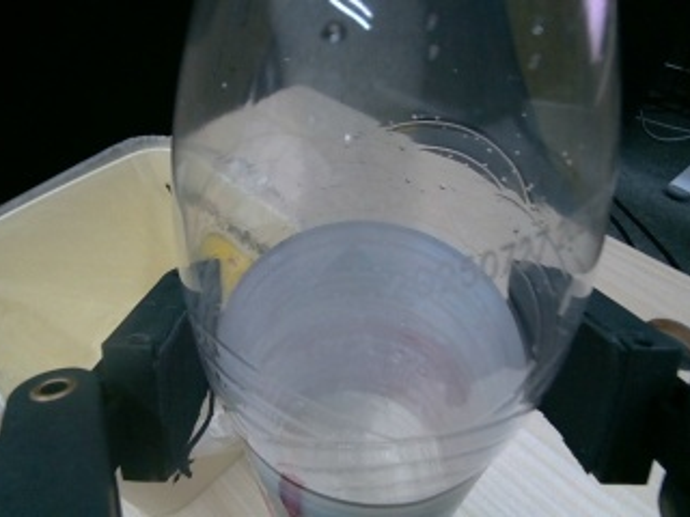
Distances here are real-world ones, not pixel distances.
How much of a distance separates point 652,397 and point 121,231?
324 mm

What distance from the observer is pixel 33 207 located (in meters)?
0.268

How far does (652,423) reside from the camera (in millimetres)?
74

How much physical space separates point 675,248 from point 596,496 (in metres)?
1.269

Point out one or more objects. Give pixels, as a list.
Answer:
- bottle (395, 268)

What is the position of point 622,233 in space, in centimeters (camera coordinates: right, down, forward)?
(77.3, -7.0, 134.2)

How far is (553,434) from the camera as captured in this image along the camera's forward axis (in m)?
0.330

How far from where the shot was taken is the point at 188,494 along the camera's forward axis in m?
0.283

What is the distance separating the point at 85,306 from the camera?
327 millimetres

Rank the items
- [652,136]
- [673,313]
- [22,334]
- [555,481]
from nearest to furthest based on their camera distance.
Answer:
[22,334]
[555,481]
[673,313]
[652,136]

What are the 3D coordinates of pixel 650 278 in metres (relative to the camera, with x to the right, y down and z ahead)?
(0.273, 0.018, 0.431)

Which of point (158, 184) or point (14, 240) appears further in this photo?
point (158, 184)

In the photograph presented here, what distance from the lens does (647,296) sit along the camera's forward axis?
41.7 cm

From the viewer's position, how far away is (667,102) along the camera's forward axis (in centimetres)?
185.1

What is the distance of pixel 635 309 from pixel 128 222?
0.412 m

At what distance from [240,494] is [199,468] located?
3.9 centimetres

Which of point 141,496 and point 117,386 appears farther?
point 141,496

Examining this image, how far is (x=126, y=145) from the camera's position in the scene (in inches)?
11.90
